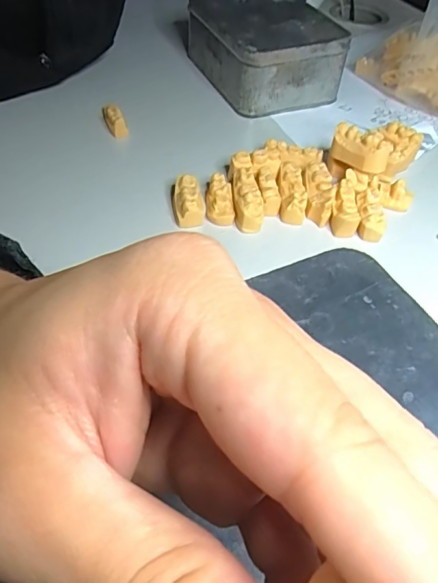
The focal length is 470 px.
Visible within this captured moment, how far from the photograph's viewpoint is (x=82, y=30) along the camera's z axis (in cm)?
35.8

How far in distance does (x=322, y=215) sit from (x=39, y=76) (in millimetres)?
248

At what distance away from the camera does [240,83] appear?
0.35m

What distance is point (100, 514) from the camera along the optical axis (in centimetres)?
7.9

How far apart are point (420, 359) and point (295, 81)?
0.768 ft

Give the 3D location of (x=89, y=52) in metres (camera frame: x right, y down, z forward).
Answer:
(-0.104, -0.192, 0.378)

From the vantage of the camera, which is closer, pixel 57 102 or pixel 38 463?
pixel 38 463

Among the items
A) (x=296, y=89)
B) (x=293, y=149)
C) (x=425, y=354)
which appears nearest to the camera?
(x=425, y=354)

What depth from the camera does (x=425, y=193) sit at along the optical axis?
1.060 feet

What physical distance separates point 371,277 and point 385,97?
210 millimetres

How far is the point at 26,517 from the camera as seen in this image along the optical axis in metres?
0.08

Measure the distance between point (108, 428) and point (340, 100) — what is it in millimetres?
376

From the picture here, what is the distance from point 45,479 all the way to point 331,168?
11.54 inches

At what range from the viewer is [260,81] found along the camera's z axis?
34.6cm

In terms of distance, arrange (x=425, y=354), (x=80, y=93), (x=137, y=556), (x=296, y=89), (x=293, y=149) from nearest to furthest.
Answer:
(x=137, y=556) < (x=425, y=354) < (x=293, y=149) < (x=296, y=89) < (x=80, y=93)

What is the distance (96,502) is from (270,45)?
33.2 cm

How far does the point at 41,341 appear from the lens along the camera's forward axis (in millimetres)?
86

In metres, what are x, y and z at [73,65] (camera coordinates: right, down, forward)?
(-0.116, -0.181, 0.375)

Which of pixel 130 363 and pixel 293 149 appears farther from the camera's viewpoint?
pixel 293 149

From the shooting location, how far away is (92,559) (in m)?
0.07

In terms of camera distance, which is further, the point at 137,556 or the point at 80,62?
the point at 80,62

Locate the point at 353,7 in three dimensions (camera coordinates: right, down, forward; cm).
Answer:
(15.2, -32.1, 53.1)

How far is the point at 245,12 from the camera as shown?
1.217ft
